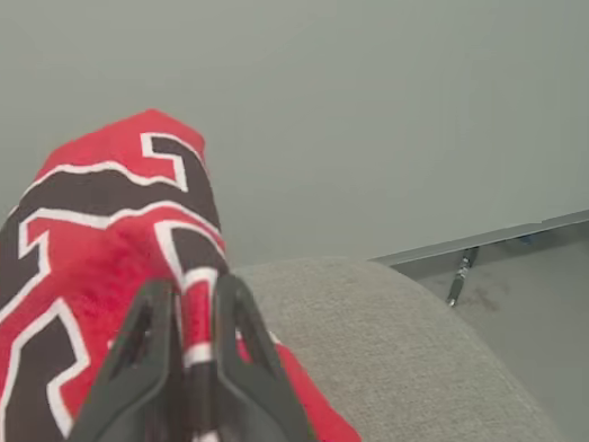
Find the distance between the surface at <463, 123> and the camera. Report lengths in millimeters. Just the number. 663
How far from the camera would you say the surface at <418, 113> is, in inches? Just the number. 25
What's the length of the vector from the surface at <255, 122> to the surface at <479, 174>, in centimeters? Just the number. 29
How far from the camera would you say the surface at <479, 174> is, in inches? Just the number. 28
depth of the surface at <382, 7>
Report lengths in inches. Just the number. 22
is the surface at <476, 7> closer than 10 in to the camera No
